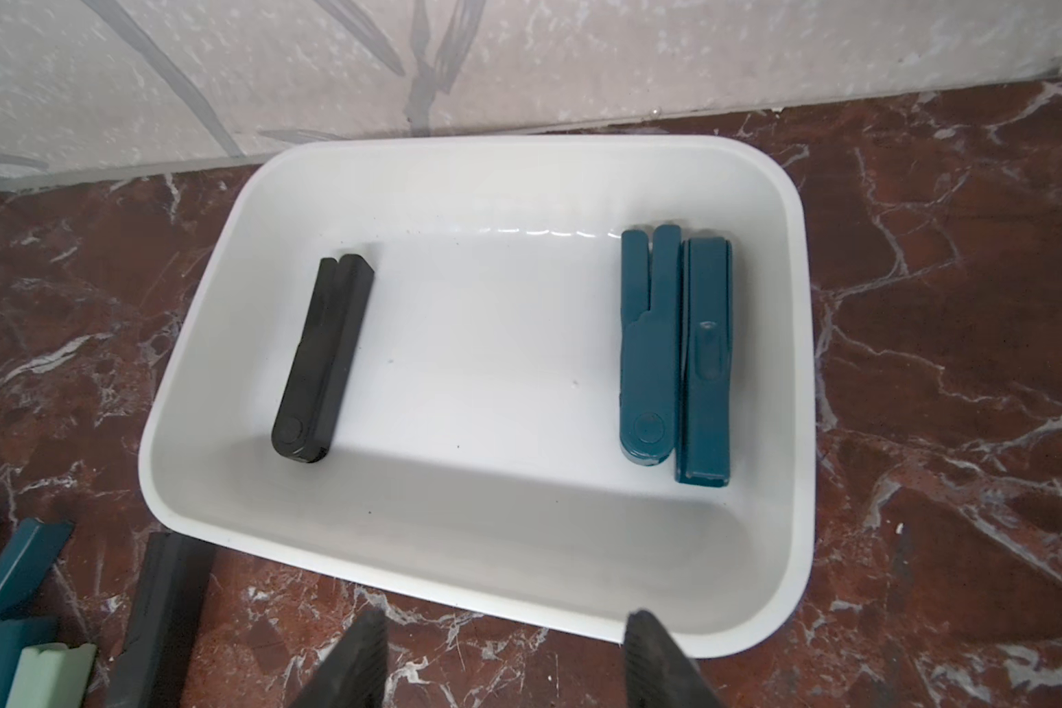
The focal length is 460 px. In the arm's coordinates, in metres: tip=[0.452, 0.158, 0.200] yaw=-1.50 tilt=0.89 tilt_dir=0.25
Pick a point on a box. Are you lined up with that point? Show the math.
Box: pixel (482, 364)
Where the gripper would land if lowered straight down: (560, 603)
Offset right in the image ≈ -0.055 m
Offset up in the image ≈ 0.136 m
Image right, in the arm's axes = (cos(yaw), sin(yaw)) = (cos(-1.50), sin(-1.50)) = (0.071, -0.997)
Image up, in the arm's axes = (-sin(yaw), cos(yaw)) = (0.997, 0.071)
Move = offset right * image right + offset up * image up = -0.055 * (0.071, -0.997) + 0.136 * (0.997, 0.071) = (0.132, 0.064) m
Target = tip + move = (0.452, 0.158) + (0.132, 0.064) = (0.584, 0.222) m
Distance to move = sqrt(0.132^2 + 0.064^2) = 0.147 m
Lined up (within 0.02 m)? 0.147 >= 0.02, so no
